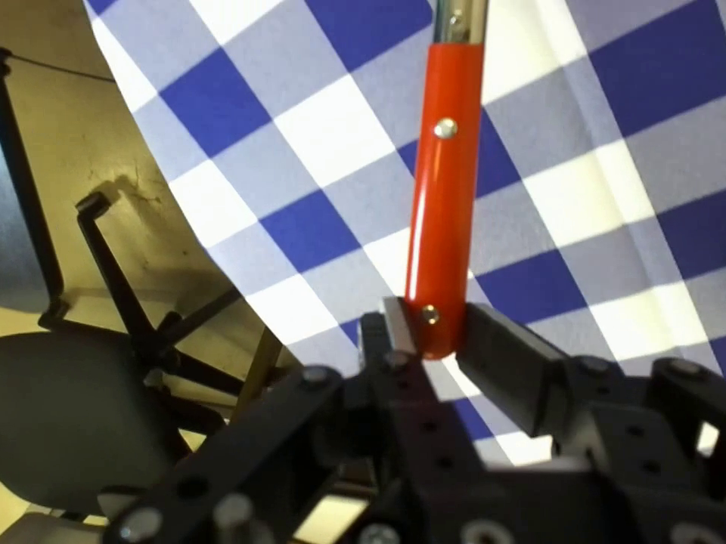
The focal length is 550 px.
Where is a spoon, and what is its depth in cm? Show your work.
Location: (446, 196)
Endpoints: (414, 176), (476, 181)
Size in pixels = √((476 − 414)² + (181 − 176)²) = 62 px
Physical size ≈ 1.7 cm
Depth = focal length × physical size ÷ size in pixels = 550 × 1.7 ÷ 62 = 15.1 cm
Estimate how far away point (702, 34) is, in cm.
21.4
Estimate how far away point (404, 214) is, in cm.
29.0
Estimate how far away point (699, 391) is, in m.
0.11
